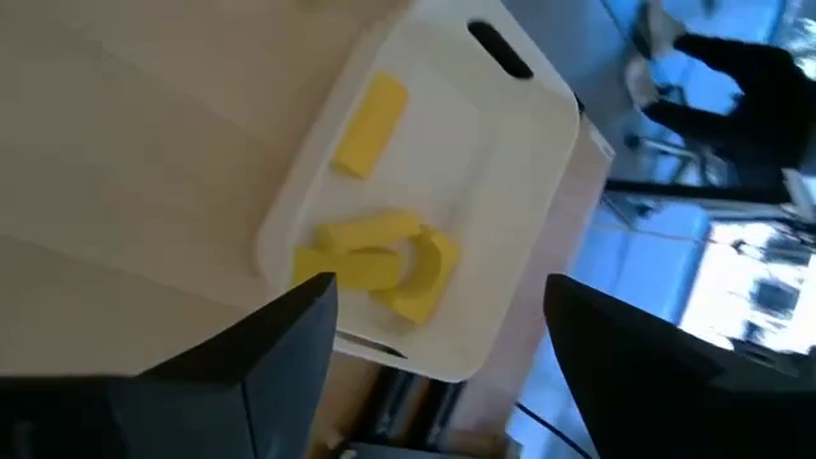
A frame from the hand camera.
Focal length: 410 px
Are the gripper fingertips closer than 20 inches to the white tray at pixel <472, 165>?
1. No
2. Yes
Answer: 2
